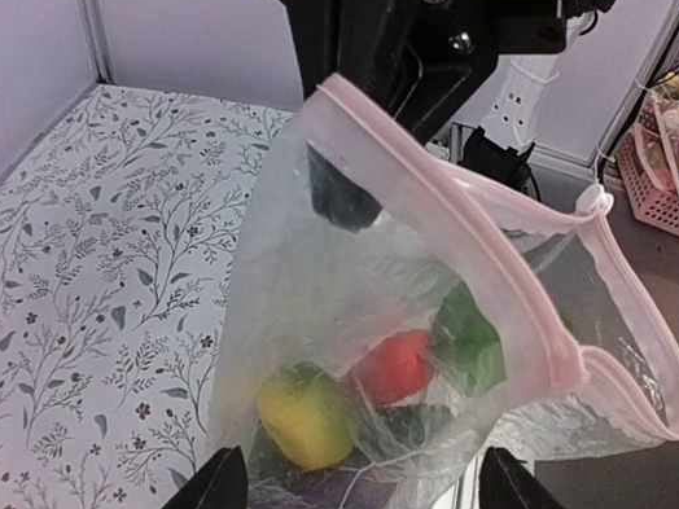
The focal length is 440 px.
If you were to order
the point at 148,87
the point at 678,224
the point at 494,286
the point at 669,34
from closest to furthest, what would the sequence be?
the point at 494,286 < the point at 669,34 < the point at 678,224 < the point at 148,87

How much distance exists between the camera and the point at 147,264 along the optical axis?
521 mm

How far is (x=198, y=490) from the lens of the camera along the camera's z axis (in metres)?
0.074

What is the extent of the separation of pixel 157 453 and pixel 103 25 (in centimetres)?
80.5

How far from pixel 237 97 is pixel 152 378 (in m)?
0.587

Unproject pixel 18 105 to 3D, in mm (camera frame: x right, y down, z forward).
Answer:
(-570, -258, 610)

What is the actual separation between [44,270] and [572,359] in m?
0.607

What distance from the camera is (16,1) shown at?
0.514 meters

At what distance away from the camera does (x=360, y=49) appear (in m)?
0.095

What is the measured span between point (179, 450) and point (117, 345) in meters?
0.143

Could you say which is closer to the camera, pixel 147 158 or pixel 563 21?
pixel 563 21

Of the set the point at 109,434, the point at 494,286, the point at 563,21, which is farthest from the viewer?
the point at 109,434

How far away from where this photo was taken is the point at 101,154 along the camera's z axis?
2.101 ft

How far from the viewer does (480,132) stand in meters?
0.505

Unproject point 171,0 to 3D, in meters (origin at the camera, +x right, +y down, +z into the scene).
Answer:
(-0.312, -0.460, 0.676)

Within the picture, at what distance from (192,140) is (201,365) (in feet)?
1.270

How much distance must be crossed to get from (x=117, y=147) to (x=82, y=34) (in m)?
0.309

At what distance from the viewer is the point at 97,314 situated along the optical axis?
0.472 m

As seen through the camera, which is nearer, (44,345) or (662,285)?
(44,345)

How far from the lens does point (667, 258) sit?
0.613 m

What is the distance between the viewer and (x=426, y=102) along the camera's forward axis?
123mm

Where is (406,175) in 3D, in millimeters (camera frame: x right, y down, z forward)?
(13, -15, 83)
